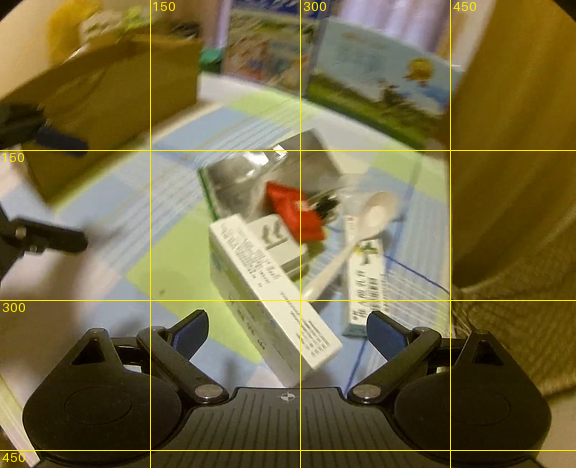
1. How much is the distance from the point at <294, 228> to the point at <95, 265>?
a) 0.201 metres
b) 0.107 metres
a)
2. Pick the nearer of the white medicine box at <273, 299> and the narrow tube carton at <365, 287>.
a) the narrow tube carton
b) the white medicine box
b)
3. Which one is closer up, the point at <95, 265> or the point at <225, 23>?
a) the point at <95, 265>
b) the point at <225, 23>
a)
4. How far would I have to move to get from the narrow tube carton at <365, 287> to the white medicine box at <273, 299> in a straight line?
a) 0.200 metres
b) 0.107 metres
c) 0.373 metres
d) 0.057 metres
b)
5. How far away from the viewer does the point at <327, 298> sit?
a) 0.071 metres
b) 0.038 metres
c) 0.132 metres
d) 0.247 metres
d)
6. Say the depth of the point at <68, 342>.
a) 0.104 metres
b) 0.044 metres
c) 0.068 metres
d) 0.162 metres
d)
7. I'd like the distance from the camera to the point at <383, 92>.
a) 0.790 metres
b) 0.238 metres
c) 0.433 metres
c)
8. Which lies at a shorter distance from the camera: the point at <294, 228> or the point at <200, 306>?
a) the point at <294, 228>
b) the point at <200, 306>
b)
